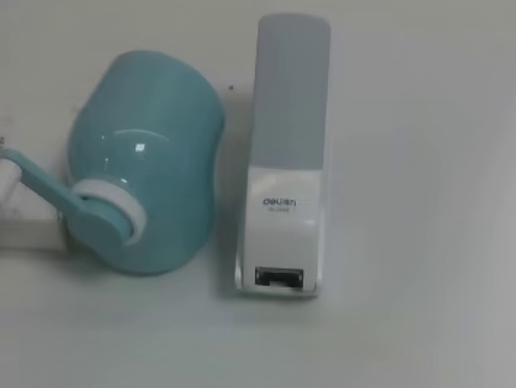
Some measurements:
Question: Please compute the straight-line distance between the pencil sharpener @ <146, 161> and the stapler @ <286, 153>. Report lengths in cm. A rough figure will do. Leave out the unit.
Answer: 7

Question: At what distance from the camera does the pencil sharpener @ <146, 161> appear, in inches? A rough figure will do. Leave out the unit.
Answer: 15

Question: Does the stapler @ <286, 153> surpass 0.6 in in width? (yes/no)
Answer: Yes.

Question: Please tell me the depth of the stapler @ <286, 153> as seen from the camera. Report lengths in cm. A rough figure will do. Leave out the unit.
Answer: 41

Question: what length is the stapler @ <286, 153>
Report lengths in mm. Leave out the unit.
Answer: 143

